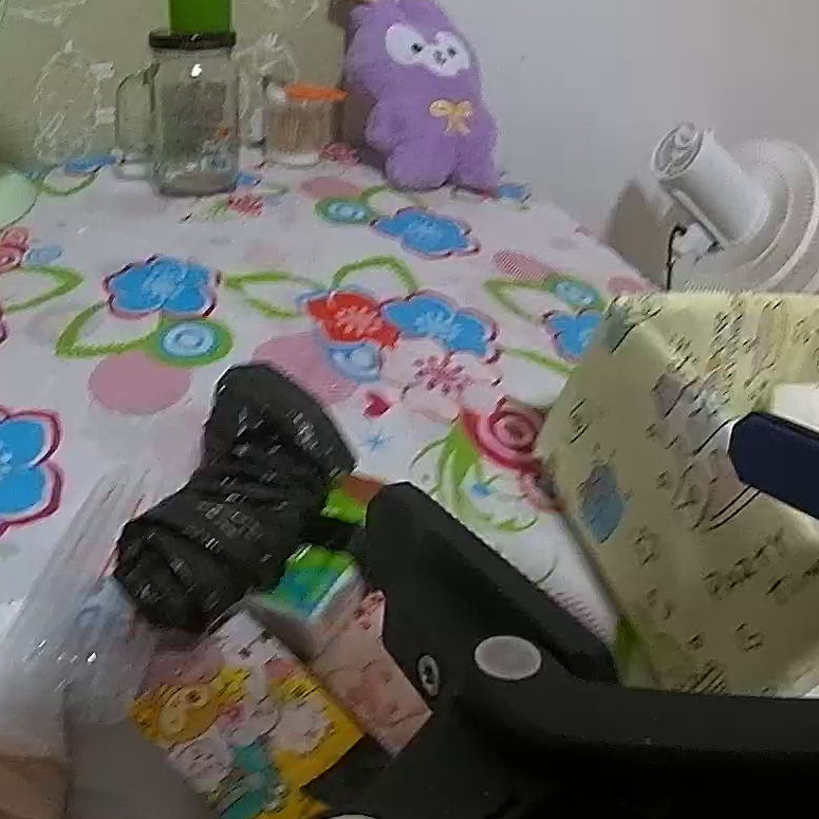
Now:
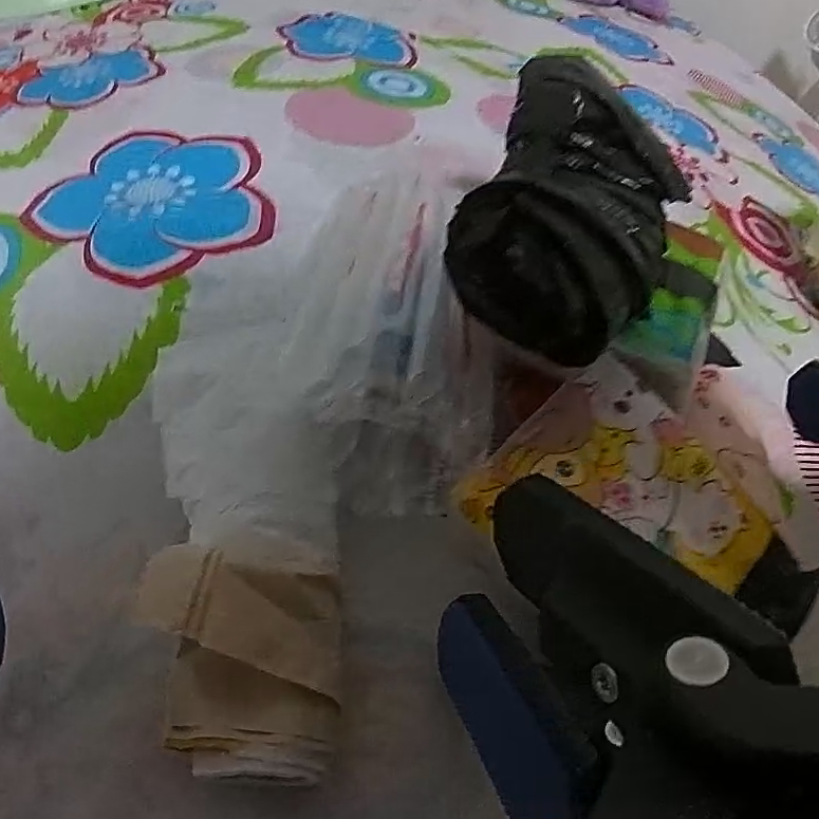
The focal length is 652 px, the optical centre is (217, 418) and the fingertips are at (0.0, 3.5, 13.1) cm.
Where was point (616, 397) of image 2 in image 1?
[242, 646]
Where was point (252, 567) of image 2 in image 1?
[0, 752]
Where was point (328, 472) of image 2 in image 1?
[52, 699]
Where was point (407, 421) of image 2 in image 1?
[88, 672]
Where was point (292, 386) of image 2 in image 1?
[23, 649]
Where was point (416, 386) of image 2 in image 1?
[91, 651]
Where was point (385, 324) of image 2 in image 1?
[86, 604]
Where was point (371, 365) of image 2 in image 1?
[67, 637]
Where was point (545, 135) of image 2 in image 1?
[221, 445]
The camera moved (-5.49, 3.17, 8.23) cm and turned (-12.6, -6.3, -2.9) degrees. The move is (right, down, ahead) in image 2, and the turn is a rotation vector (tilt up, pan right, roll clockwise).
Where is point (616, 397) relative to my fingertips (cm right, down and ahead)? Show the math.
Same point in image 1: (242, 646)
Lens distortion: too large to triangulate
Estimated depth: about 11.5 cm
Right of the camera: about 8.1 cm
Down from the camera: about -0.4 cm
Offset = (right, down, depth) - fingertips = (8.1, -0.4, 11.5) - (0.0, 3.5, 13.1) = (8.1, -3.9, -1.6) cm
If I closed now, would that point be between the fingertips? no
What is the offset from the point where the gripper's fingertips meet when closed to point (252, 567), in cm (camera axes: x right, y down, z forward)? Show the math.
Same point in image 1: (0, 752)
Lens distortion: too large to triangulate
Estimated depth: about 11.1 cm
Right of the camera = (x - centre x) * depth / focal length = (252 - 217) * 11.1 / 652 = 0.6 cm
Down from the camera = (y - centre y) * depth / focal length = (567 - 418) * 11.1 / 652 = 2.5 cm
Offset = (right, down, depth) - fingertips = (0.6, 2.5, 11.1) - (0.0, 3.5, 13.1) = (0.6, -1.0, -2.0) cm
If I closed now, would that point be between the fingertips? maybe
